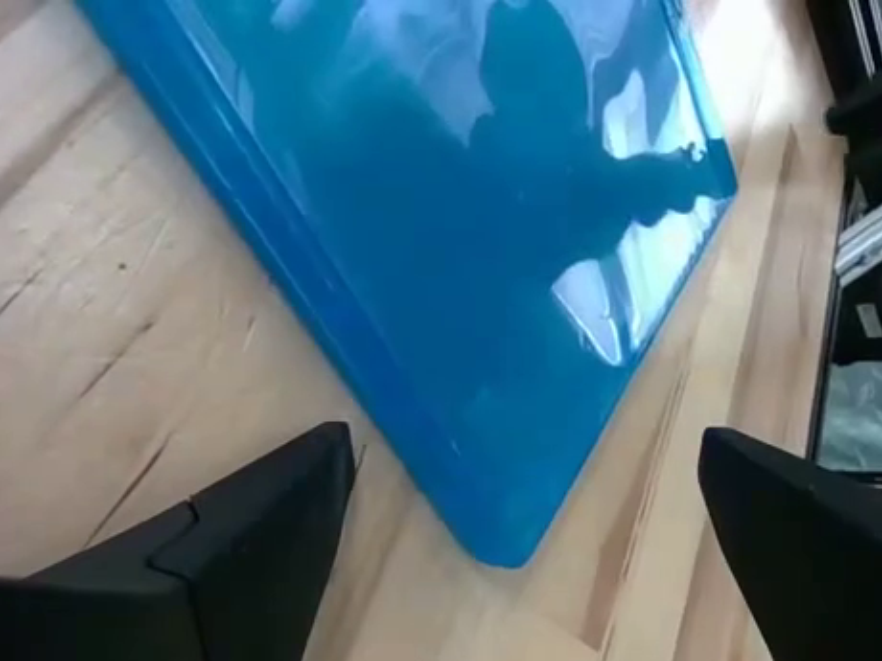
With the gripper as reference, the blue case at column 457, row 152 sits to the left.
Moving straight along its axis, the tool tip reaches the level of the blue case at column 457, row 152 after 43 millimeters.
To be aimed dead at the blue case at column 457, row 152, I should move in my camera view up.
